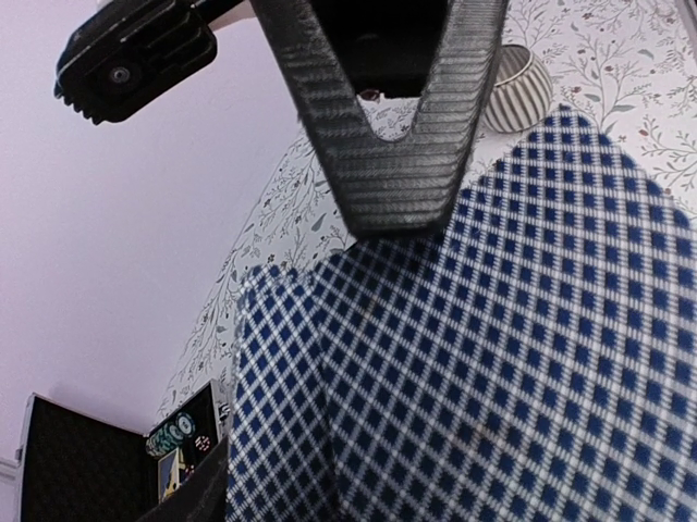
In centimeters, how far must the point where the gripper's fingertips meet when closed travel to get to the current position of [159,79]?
13.3

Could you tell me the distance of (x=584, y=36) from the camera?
0.372m

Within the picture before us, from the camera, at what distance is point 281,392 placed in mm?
66

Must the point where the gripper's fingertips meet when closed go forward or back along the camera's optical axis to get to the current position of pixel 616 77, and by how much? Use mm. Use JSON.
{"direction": "forward", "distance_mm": 222}

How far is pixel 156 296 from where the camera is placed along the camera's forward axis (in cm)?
58.2

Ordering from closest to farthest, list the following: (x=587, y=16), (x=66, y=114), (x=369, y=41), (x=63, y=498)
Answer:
1. (x=369, y=41)
2. (x=63, y=498)
3. (x=587, y=16)
4. (x=66, y=114)

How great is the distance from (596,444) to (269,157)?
73.5 centimetres

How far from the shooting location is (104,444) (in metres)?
0.430

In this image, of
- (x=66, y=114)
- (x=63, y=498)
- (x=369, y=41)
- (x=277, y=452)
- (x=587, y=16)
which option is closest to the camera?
(x=277, y=452)

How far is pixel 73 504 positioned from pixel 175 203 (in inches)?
19.79

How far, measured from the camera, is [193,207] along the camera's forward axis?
61.6 cm

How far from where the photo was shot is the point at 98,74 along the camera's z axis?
0.094 metres

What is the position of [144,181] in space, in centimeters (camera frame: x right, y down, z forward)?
(-33.5, -12.6, 54.9)

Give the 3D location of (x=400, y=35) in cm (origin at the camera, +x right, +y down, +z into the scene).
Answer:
(1.6, -6.6, 9.6)

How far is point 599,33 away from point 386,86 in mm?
489

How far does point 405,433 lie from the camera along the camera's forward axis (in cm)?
5.5

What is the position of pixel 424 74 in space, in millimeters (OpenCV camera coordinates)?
(22, -52, 95)

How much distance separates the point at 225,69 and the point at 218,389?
56.2 centimetres

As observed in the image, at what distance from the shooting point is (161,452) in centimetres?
46.3

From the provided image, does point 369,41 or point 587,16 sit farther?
point 587,16

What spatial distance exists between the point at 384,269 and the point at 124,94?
11.1 centimetres

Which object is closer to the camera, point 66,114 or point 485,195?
point 485,195

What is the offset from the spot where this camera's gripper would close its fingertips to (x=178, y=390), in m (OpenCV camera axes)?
(-0.290, 0.181, 0.477)

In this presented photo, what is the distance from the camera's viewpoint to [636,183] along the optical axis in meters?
0.048

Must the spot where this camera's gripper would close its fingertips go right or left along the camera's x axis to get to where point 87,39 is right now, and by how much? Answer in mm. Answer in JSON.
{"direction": "left", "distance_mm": 80}

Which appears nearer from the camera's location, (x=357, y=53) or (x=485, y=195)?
(x=485, y=195)

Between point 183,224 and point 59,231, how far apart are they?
22.0cm
